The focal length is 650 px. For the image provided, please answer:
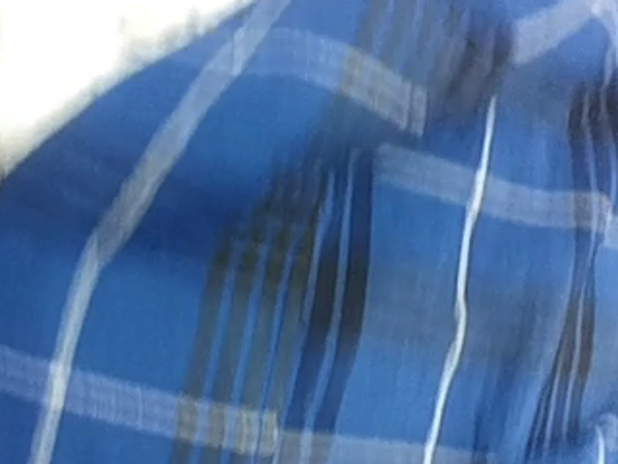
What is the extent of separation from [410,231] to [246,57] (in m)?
0.082

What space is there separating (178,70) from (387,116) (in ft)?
0.227

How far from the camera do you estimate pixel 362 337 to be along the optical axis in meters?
0.209

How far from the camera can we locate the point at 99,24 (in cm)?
20.8

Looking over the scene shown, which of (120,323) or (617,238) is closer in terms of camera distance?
(120,323)

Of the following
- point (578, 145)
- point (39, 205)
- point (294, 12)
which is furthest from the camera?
point (578, 145)

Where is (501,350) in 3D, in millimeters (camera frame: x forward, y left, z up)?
(230, -71, -44)

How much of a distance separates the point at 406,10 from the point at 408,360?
4.54 inches

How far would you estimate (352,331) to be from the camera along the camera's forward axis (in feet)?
0.681

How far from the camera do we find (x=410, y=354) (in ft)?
0.710

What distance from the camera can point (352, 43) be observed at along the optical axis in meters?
0.195

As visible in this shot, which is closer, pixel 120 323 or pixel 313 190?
pixel 120 323

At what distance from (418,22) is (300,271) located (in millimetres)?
88

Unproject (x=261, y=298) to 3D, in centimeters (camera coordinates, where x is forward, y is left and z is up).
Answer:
(19.8, 1.4, -2.0)

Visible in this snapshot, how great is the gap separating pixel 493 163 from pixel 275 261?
101mm

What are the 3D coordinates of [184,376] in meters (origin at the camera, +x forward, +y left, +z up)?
(0.187, 0.037, -0.042)

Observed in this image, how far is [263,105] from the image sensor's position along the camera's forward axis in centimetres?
20.1

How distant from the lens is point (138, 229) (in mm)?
190

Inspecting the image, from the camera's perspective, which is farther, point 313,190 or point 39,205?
point 313,190

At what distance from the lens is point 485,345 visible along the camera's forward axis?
229mm

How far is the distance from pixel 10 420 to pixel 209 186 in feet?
0.303

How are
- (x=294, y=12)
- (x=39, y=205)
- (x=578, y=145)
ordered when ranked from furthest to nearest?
(x=578, y=145) → (x=294, y=12) → (x=39, y=205)

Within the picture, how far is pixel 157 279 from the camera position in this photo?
18.9 cm
